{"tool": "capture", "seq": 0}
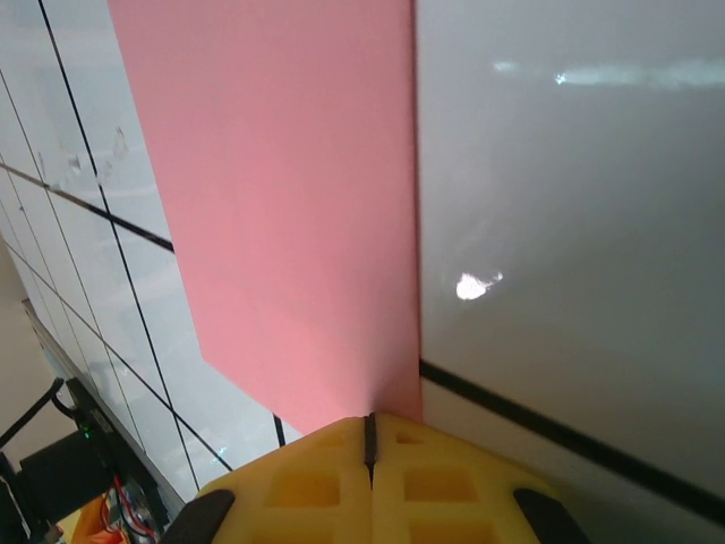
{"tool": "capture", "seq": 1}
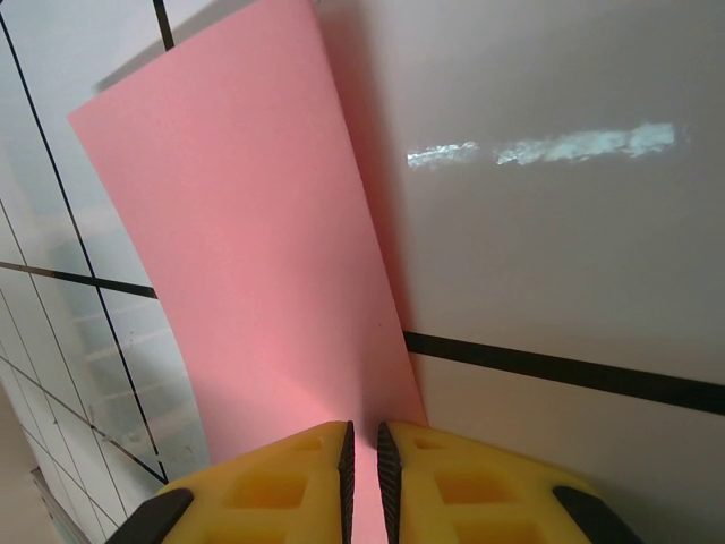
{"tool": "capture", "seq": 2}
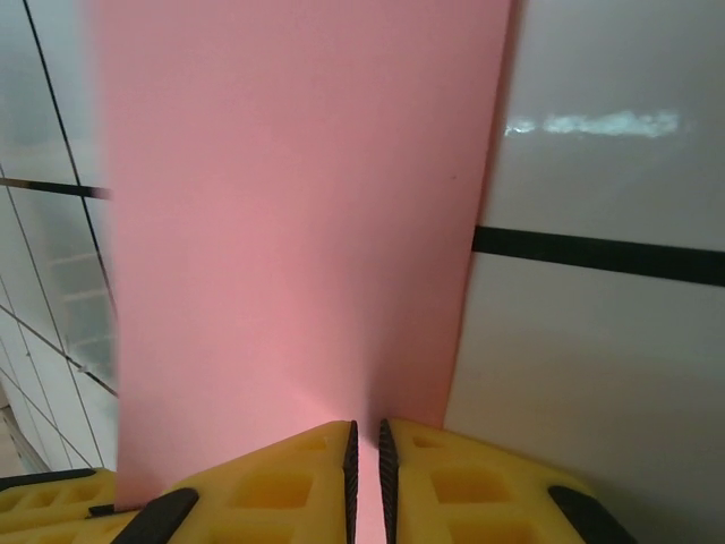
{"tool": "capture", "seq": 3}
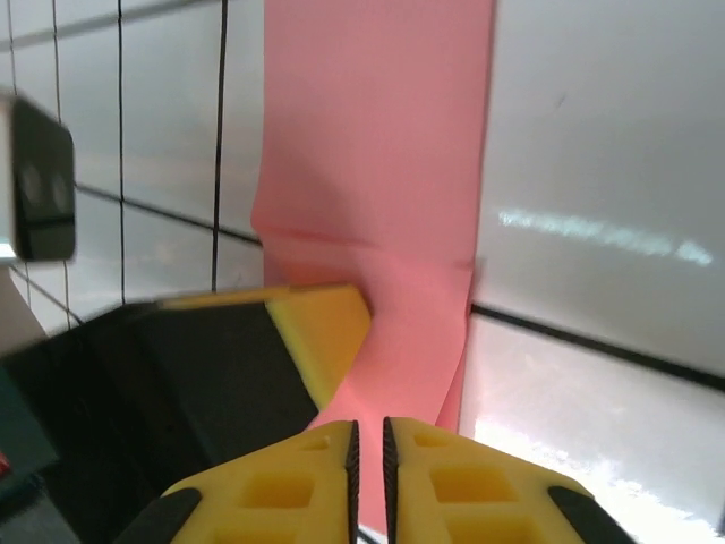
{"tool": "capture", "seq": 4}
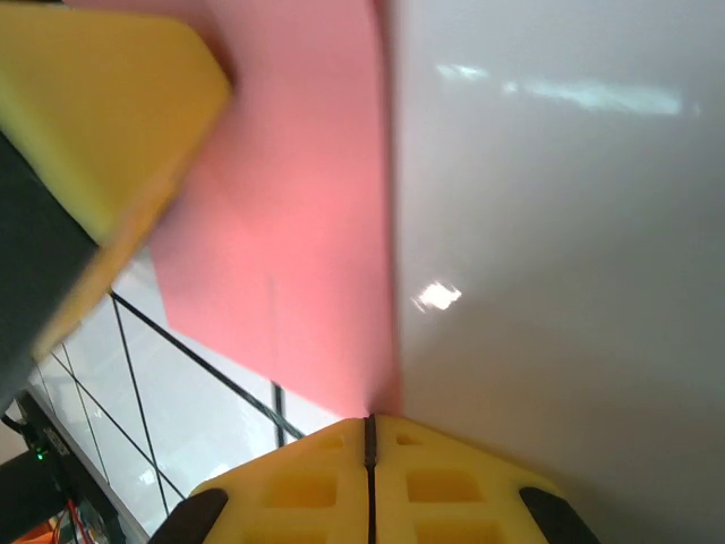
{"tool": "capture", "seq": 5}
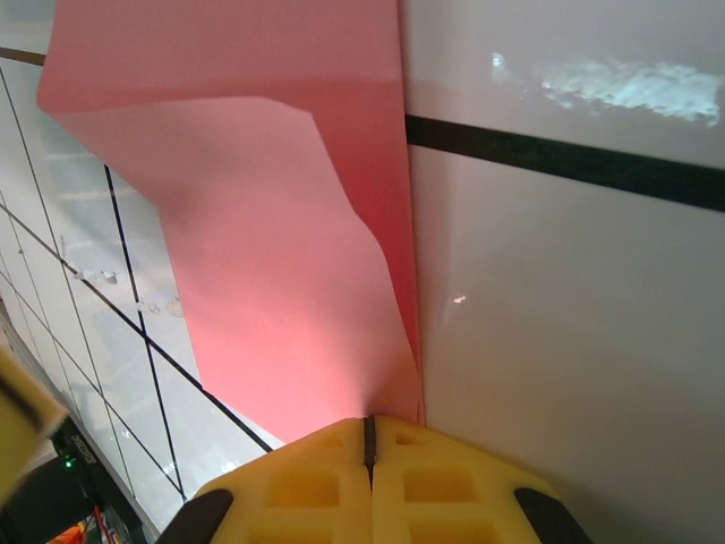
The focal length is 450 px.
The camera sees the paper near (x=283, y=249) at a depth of 92 mm.
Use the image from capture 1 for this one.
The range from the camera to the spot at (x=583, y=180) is 53 mm.
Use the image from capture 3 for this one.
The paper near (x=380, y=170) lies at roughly 146 mm from the camera.
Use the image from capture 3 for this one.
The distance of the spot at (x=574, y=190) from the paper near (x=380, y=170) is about 61 mm.
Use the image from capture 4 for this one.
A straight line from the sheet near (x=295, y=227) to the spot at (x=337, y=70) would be 31 mm long.
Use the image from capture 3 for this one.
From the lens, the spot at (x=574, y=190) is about 110 mm away.
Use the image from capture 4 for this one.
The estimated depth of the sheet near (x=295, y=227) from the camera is 90 mm.
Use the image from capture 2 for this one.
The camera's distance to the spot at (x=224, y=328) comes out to 124 mm.
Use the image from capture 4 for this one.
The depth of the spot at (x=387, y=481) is 67 mm.
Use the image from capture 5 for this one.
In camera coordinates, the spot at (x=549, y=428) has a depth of 65 mm.
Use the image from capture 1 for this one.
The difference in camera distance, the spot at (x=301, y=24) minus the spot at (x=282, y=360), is -35 mm.
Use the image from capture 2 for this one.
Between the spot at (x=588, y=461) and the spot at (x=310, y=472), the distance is 42 mm.
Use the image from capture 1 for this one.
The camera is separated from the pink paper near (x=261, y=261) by 97 mm.
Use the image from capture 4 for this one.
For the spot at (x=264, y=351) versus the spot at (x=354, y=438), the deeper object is the spot at (x=264, y=351).
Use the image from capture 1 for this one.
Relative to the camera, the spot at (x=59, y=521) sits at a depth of 573 mm.
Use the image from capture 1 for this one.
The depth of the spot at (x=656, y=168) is 48 mm.
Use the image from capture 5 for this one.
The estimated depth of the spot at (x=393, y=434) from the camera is 81 mm.
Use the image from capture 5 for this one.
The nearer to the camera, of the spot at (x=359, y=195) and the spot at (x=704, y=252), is the spot at (x=704, y=252).
